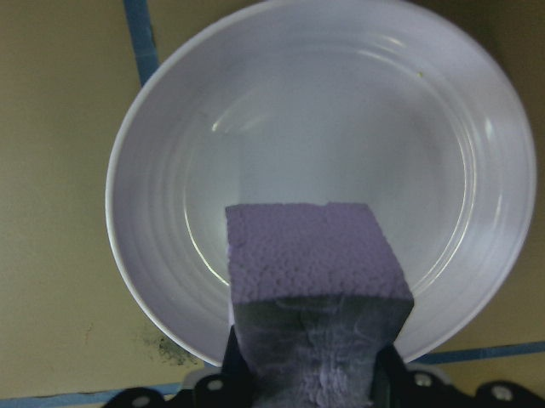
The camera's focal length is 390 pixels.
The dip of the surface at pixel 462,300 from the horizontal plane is 53 degrees.
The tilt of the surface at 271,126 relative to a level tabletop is 2 degrees.
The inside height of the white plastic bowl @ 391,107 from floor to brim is 2.3 cm.
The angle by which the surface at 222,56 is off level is 47 degrees.
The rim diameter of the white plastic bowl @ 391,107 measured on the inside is 18.8 cm.
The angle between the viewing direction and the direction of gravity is 24 degrees.
